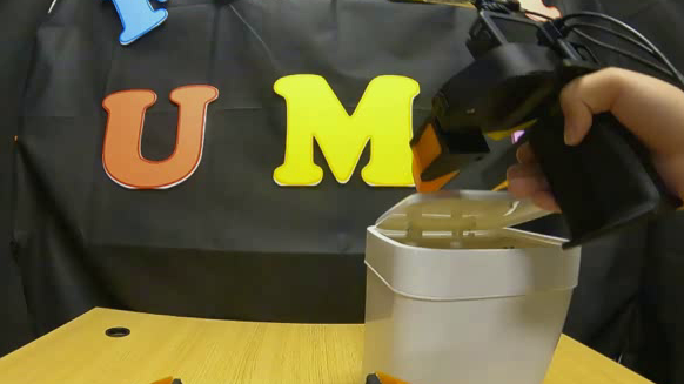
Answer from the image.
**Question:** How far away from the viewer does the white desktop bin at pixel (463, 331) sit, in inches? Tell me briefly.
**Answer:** Close to 10.4 inches.

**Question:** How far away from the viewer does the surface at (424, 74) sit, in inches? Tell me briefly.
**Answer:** Close to 35.7 inches.

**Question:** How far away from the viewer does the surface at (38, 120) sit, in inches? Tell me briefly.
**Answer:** Close to 28.2 inches.

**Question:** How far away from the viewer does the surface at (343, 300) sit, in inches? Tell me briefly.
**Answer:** Close to 31.2 inches.

